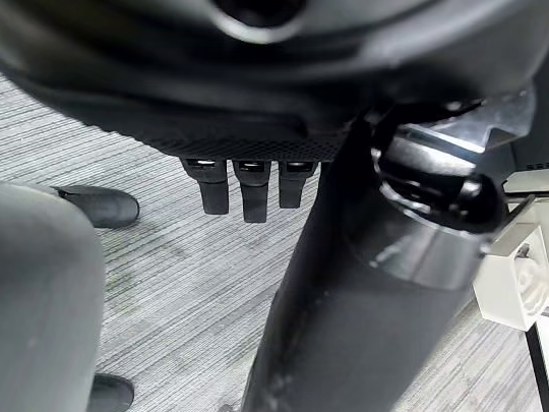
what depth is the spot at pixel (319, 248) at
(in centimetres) About 6.9 centimetres.
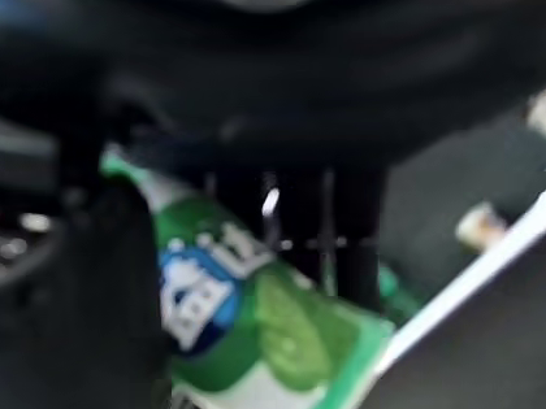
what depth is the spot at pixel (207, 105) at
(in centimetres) About 6.3 centimetres.
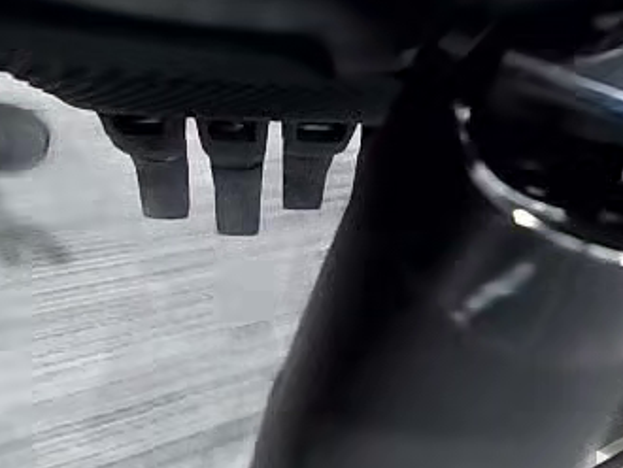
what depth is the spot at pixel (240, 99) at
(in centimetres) About 8.3 centimetres.
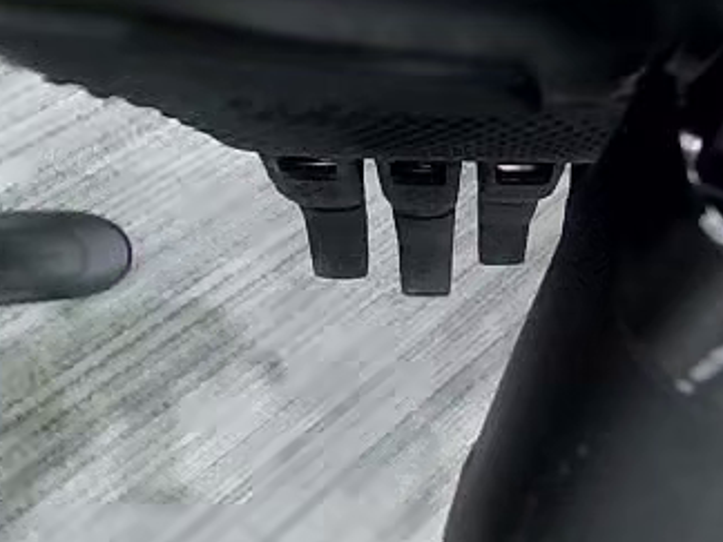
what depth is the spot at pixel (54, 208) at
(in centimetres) About 59.0 centimetres.
